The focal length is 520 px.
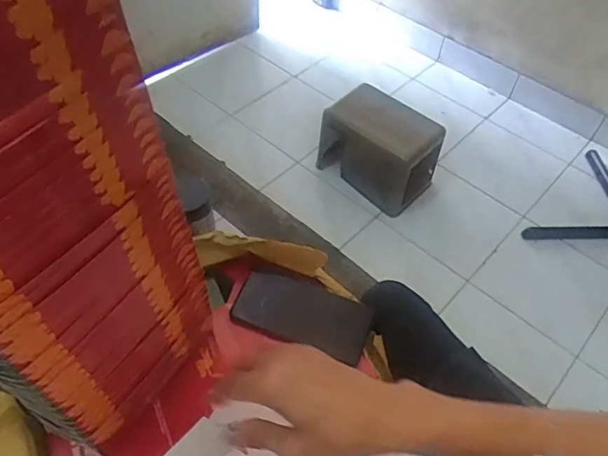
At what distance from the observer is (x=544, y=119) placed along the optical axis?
1.746 meters

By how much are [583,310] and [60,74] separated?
134.5 cm

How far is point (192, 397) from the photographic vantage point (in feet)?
1.914

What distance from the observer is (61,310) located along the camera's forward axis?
1.243 ft

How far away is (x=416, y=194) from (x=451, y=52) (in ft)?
2.465

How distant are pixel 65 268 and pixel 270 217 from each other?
3.539 feet

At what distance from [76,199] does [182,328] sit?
0.233 meters

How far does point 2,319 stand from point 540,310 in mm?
1257

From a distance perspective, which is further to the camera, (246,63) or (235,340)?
(246,63)

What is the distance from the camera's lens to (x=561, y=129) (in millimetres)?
1725

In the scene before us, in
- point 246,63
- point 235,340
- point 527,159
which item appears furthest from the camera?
point 246,63

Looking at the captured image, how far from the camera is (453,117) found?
70.38 inches

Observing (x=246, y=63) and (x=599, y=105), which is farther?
(x=246, y=63)

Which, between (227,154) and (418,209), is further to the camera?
(227,154)

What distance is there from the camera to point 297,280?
664mm

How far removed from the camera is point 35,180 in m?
0.316

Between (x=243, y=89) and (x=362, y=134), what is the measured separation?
2.359 feet

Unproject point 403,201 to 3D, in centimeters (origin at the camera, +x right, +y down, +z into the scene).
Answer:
(27.2, -7.2, 144.2)

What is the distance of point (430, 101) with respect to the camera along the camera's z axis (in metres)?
1.807

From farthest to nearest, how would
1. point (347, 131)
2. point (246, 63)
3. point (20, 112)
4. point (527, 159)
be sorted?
point (246, 63)
point (527, 159)
point (347, 131)
point (20, 112)

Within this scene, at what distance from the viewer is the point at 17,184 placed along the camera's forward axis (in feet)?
1.004

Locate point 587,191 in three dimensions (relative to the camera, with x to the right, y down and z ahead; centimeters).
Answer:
(82.6, -10.7, 153.1)

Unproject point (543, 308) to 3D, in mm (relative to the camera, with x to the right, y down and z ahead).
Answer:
(598, 202, 1312)
